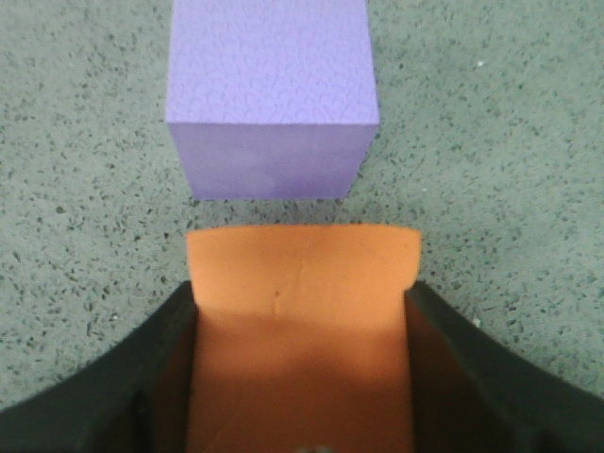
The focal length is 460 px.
- Estimate the depth separation of the point at (x=365, y=46) relative to the point at (x=369, y=384). Measure in centimeters. Just the number.
= 3.8
- Where along the depth axis is the point at (x=222, y=260), counting from the camera? Measure in centimeters. Just the number.
= 10.8
- I'd like the distance from the camera to the point at (x=142, y=244). Measure in centimeters. Just the number.
= 17.3
- At what distance from the camera does the point at (x=170, y=299) appear? Measure in centimeters. Just the number.
= 10.6
- Distance of the point at (x=78, y=420) from the lens? Measure in centimeters. Just the number.
= 6.4
- The point at (x=189, y=47): less than 8 centimetres from camera? Reply YES or NO.
= NO
- How distant is the point at (x=369, y=384) from the point at (x=170, y=299)? Measure in centimeters. Just the number.
= 4.9
